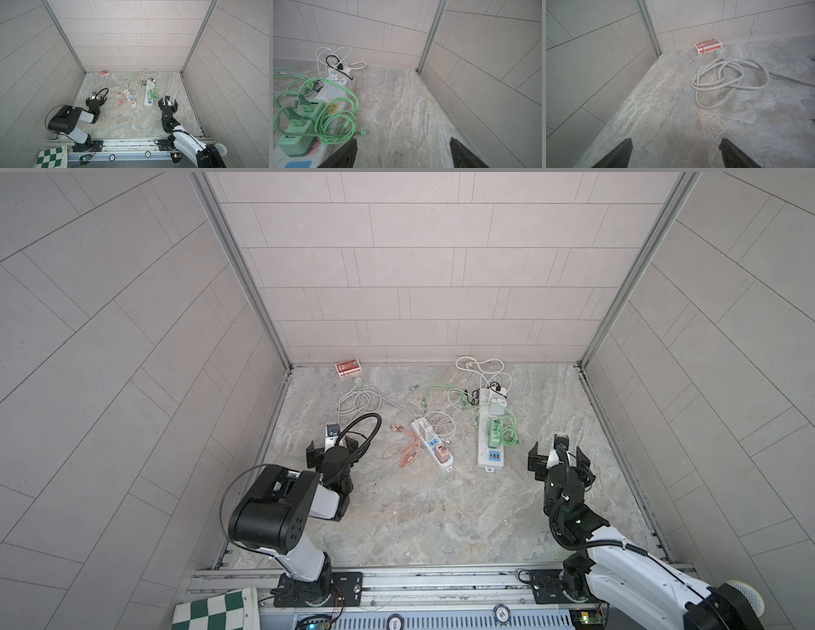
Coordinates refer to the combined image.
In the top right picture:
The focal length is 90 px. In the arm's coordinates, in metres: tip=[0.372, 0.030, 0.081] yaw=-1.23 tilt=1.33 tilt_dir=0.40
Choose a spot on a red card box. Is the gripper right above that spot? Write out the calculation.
Red card box: at (708, 45)
Spot straight below the gripper: (687, 164)
Error right in the image ≈ 0.117 m
Error up in the image ≈ 0.324 m
Image right, in the arm's axes = (cos(yaw), sin(yaw)) = (cos(-1.23), sin(-1.23)) = (0.334, -0.942)
Image up, in the arm's axes = (-sin(yaw), cos(yaw)) = (0.942, 0.334)
Move = error right * image right + error up * image up = 0.117 * (0.334, -0.942) + 0.324 * (0.942, 0.334) = (0.344, -0.002) m
New position = tip + move = (0.372, 0.030) + (0.344, -0.002) = (0.716, 0.028) m
Distance to move = sqrt(0.344^2 + (-0.002)^2) = 0.344 m
Lined up (within 0.02 m)? 0.344 >= 0.02, so no
